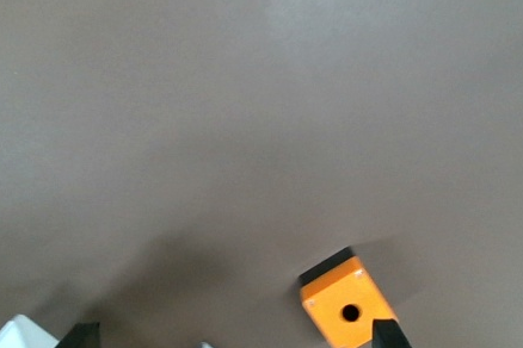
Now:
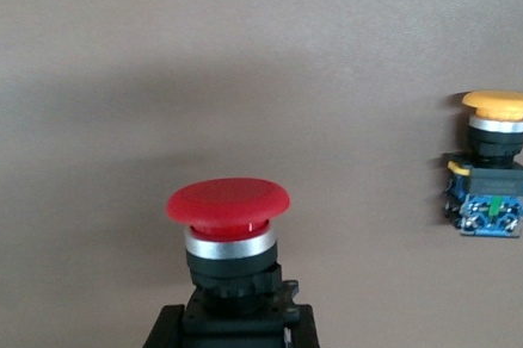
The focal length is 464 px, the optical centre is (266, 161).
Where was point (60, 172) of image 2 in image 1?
[195, 26]
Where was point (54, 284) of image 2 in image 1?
[209, 98]
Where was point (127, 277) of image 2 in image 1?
[249, 78]
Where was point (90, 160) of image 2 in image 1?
[210, 13]
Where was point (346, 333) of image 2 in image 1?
[385, 70]
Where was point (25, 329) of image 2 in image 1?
[199, 134]
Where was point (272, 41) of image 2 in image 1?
out of view
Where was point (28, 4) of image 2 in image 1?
out of view
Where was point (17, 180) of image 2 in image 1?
[172, 40]
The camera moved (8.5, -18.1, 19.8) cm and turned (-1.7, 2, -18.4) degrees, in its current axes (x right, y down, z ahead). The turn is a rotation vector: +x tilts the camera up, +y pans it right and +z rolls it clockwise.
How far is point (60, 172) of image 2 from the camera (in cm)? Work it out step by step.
Same point in image 1: (195, 26)
Lens distortion: small
Corrected for the turn = (195, 26) rotated by (1.7, -2, 18.4) degrees = (227, -8)
Shift in y = -8 − 172 = -180 px
Pixels from centre = -8 − 161 = -169 px
Depth = (focal length × move down − pixels from centre × move ahead) / shift = (464 × (-18.1) − (-169) × 19.8) / (-180) = (-8398.4 − (-3346.2)) / (-180) = -5052.2 / (-180) = 28.1 cm
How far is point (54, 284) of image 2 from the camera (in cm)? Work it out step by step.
Same point in image 1: (209, 98)
Lens distortion: small
Corrected for the turn = (209, 98) rotated by (1.7, -2, 18.4) degrees = (218, 66)
Shift in y = 66 − 284 = -218 px
Pixels from centre = 66 − 161 = -95 px
Depth = (focal length × move down − pixels from centre × move ahead) / shift = (464 × (-18.1) − (-95) × 19.8) / (-218) = (-8398.4 − (-1881)) / (-218) = -6517.4 / (-218) = 29.9 cm
